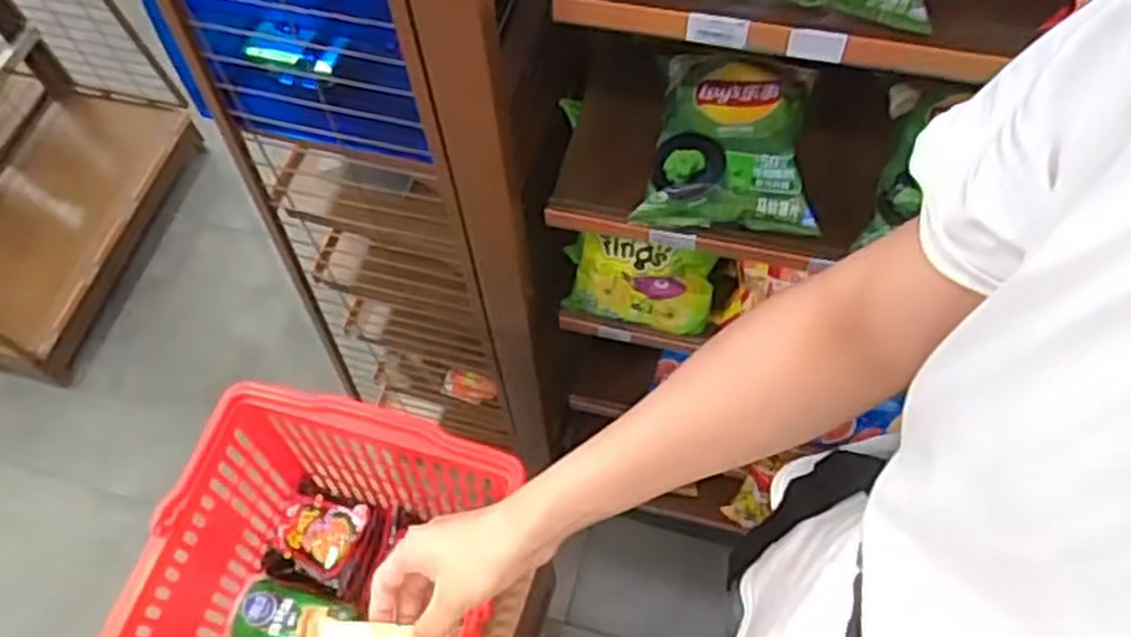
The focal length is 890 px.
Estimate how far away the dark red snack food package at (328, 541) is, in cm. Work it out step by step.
Edges: (281, 515), (383, 556)
True span ≈ 11.2 cm
Span in pixels = √((383 - 281)² + (556 - 515)²) = 110 px
Distance from the camera = focal length · true span / span in pixels = 890 · 11.2 / 110 = 90.6 cm
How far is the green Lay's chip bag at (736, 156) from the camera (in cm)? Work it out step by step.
Edges: (629, 216), (815, 216)
True span ≈ 17.6 cm
Span in pixels = 815 - 629 = 186 px
Distance from the camera = focal length · true span / span in pixels = 890 · 17.6 / 186 = 84.2 cm
